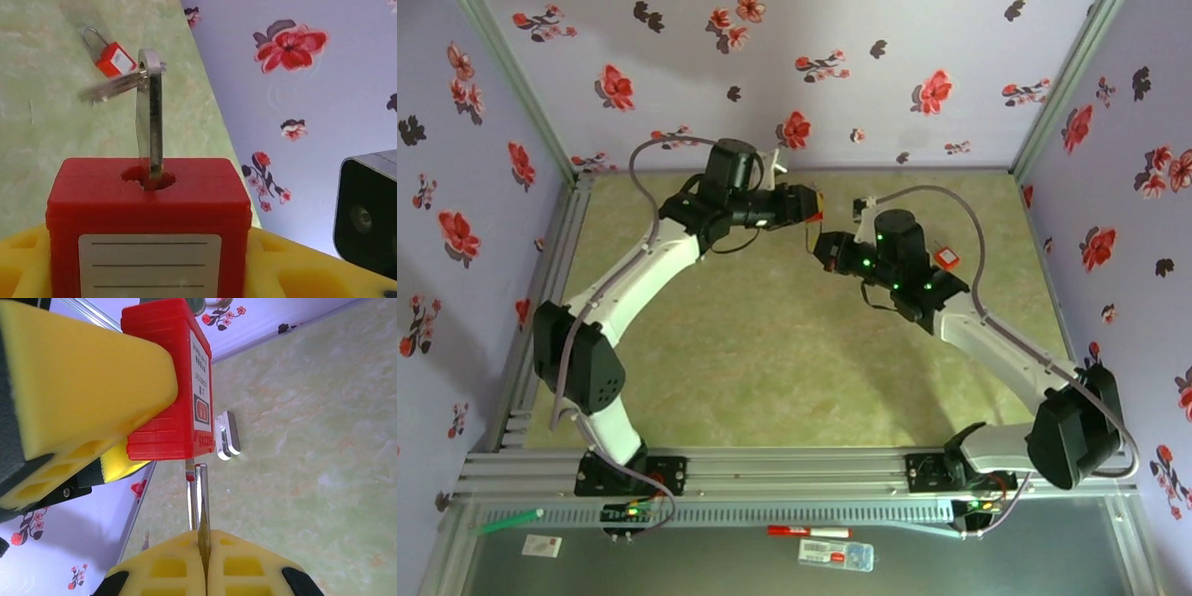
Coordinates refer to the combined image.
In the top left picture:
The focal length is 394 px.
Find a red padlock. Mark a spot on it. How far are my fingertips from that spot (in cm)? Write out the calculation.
Where the fingertips would meet: at (147, 222), depth: about 9.5 cm
Red padlock: at (146, 250), depth: about 6.6 cm
Ahead = object depth - fingertip depth = 6.6 - 9.5 = -2.9 cm
Right of the fingertips: about -0.1 cm
Down from the fingertips: about -0.4 cm
Distance = sqrt(ahead^2 + right^2 + down^2) = sqrt((-2.9)^2 + (-0.1)^2 + (-0.4)^2) = 2.9 cm
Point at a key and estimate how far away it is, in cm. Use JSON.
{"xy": [149, 109], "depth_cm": 7.7}
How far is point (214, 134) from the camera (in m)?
0.657
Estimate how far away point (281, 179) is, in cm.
70.3
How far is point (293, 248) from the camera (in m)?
0.078
